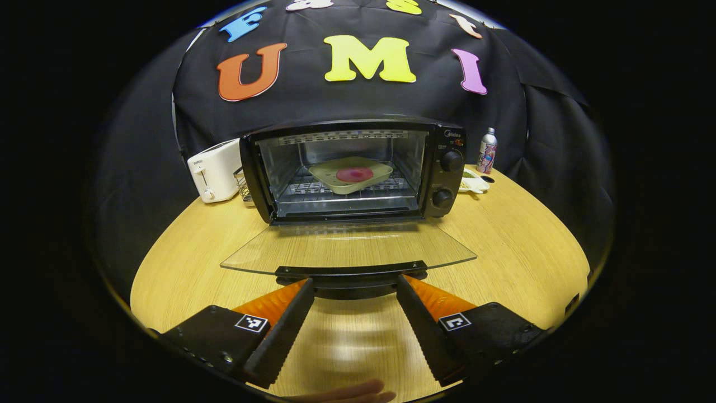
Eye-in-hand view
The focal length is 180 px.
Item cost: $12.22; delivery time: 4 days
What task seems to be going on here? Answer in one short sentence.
The gripper seems to be putting a dish into the oven or taking it out.

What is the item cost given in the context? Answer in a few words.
$12.22

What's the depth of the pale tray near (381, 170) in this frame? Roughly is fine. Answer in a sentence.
The pale tray near (381, 170) sits about 35cm away.

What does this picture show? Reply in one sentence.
A gripper faces an open toaster oven on a wooden table, with a pale dish holding something pink inside and colourful letters on a black cloth behind.

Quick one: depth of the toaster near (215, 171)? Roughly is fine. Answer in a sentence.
It's 34cm away.

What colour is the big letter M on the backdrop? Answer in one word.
Yellow

